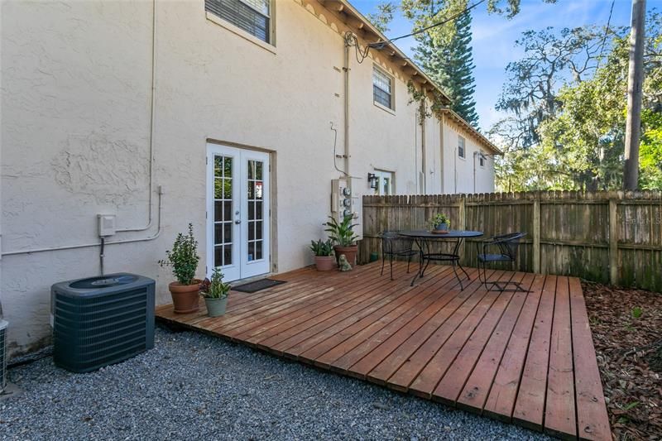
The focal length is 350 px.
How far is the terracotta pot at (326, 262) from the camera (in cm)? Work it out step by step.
Endpoints: (315, 263), (336, 263)
Physical span ≈ 36.9 cm
Span in pixels = 336 − 315 = 21 px
Depth = focal length × physical span ÷ span in pixels = 350 × 36.9 ÷ 21 = 615.0 cm
